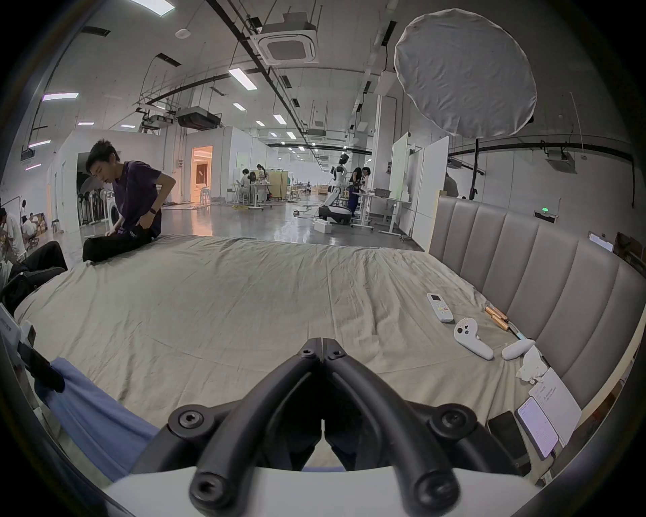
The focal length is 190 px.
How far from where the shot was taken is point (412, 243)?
3.275 m

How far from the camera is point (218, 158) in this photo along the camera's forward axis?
5750 millimetres

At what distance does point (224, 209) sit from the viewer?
512.6 cm

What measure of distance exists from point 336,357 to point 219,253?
0.824 metres

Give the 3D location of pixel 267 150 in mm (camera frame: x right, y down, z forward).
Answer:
(-2210, -4291, 6569)

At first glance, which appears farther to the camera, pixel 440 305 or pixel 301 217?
pixel 301 217

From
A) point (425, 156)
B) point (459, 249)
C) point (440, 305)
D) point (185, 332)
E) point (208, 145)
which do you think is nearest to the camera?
point (185, 332)

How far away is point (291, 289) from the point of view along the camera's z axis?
1.854ft

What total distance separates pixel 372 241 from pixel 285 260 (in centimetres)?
257.4

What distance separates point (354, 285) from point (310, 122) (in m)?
8.128

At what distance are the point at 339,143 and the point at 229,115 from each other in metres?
4.560

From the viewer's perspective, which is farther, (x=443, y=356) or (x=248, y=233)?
(x=248, y=233)

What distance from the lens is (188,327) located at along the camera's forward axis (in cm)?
34.5

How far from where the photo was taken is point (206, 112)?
4.509m

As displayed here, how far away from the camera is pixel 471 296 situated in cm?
56.8

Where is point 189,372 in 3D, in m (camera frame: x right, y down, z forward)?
(-0.238, 0.202, 0.246)

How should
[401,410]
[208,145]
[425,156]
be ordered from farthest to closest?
[208,145], [425,156], [401,410]

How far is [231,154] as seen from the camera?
5.768m

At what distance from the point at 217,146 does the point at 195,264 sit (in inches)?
288.69

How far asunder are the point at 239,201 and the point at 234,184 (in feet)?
2.770

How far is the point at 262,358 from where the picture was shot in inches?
12.48

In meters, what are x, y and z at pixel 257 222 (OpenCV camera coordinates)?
(-1.385, -0.770, 3.854)

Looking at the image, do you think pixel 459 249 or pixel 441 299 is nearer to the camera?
pixel 441 299
